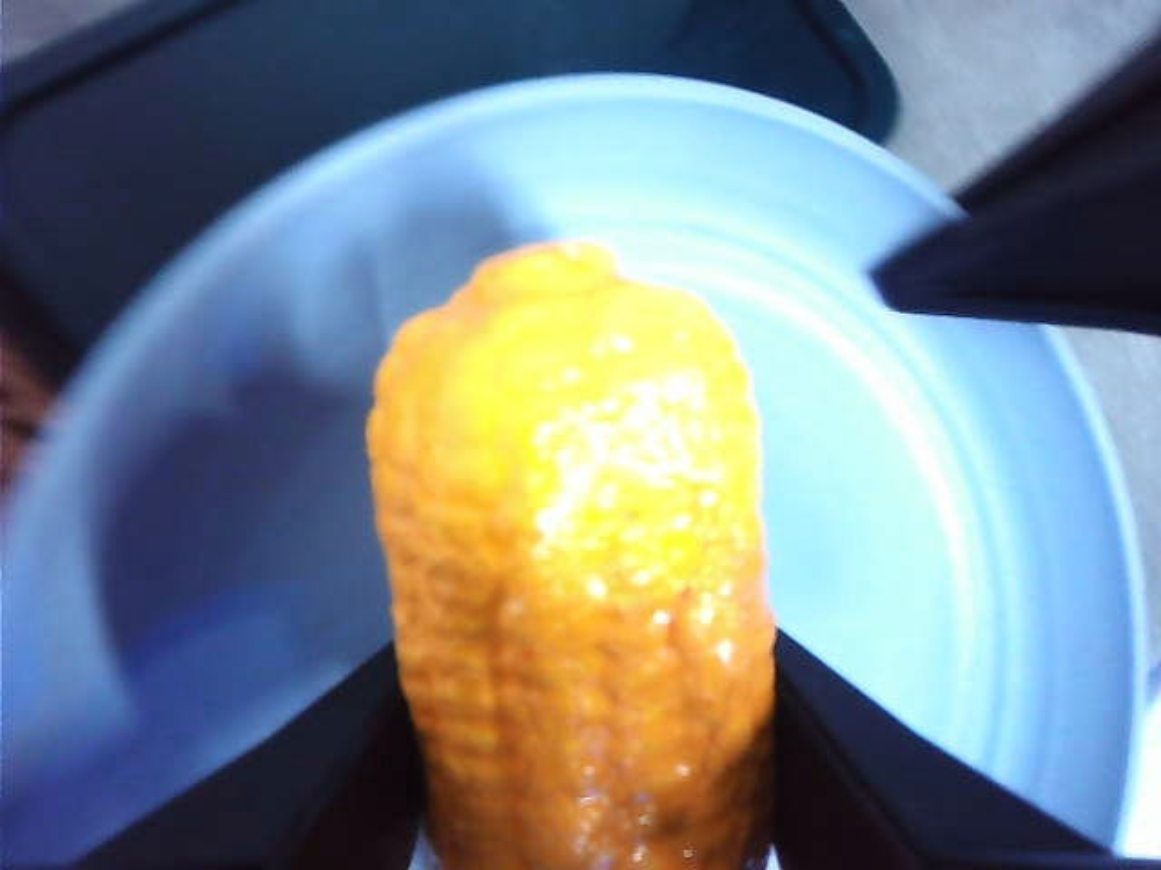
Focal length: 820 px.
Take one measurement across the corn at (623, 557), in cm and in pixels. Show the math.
Physical size ≈ 4.2 cm
Edge pixels: (391, 576), (763, 546)
Size in the image = √((763 - 391)² + (576 - 546)²) = 373 px
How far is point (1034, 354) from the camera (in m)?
0.189
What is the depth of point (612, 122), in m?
0.175
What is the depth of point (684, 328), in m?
0.088
